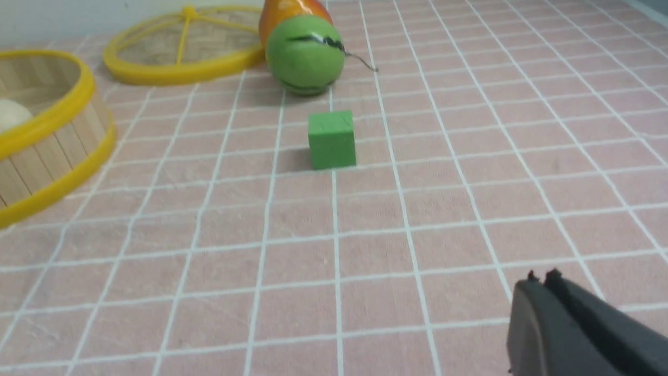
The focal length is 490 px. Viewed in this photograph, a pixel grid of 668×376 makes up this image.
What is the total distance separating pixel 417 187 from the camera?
367 mm

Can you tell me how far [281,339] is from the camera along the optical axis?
0.272 meters

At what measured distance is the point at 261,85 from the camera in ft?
1.740

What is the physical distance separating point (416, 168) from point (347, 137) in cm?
6.0

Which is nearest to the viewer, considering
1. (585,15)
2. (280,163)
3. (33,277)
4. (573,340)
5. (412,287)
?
(573,340)

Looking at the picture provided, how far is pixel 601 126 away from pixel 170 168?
0.361 meters

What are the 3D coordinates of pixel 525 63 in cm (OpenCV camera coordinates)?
(19.9, -12.9, 51.0)

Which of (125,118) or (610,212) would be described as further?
(125,118)

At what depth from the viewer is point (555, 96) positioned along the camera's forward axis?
45.2 cm

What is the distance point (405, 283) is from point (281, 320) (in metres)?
0.076

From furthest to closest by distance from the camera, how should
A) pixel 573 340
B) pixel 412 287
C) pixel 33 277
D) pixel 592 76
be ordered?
pixel 592 76
pixel 33 277
pixel 412 287
pixel 573 340

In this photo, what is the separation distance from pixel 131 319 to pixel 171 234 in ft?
0.239

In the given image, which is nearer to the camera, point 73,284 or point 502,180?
point 73,284

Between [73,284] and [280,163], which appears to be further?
[280,163]

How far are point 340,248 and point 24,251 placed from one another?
0.741ft

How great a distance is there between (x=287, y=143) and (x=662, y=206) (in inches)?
11.20

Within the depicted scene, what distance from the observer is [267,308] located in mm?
290

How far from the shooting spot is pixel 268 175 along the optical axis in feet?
1.304

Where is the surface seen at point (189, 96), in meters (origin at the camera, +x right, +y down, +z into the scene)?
(-0.153, -0.096, 0.525)

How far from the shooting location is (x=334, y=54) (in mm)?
473

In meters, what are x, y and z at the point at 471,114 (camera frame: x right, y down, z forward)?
(0.124, -0.066, 0.442)

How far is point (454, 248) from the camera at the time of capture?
0.314 m

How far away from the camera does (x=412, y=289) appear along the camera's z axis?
290mm
